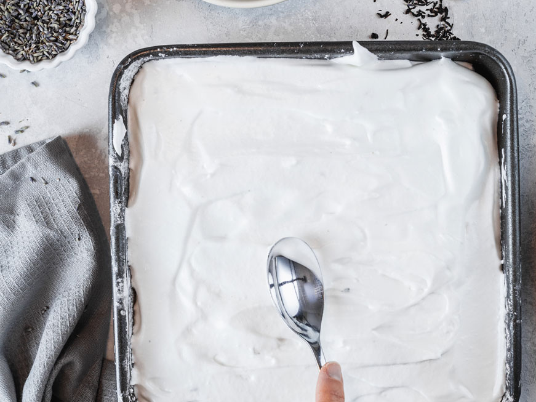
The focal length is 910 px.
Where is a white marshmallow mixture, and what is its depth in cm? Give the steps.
Location: (327, 194)
Edge pixels: (129, 209), (501, 270)
Size in the image = √((501 − 129)² + (270 − 209)²) = 377 px
True size ≈ 22.2 cm
Distance = focal length × true size ÷ size in the image = 910 × 22.2 ÷ 377 = 53.6 cm
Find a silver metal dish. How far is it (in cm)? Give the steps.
Location: (316, 50)
Edge pixels: (115, 289), (517, 191)
Size in the image = √((517 − 115)² + (289 − 191)²) = 414 px
True size ≈ 24.3 cm
Distance = focal length × true size ÷ size in the image = 910 × 24.3 ÷ 414 = 53.4 cm
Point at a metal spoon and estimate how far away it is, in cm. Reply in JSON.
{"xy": [302, 306], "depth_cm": 52.7}
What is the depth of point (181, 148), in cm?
53.9
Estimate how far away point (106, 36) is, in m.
0.594
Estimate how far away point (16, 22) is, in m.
0.578
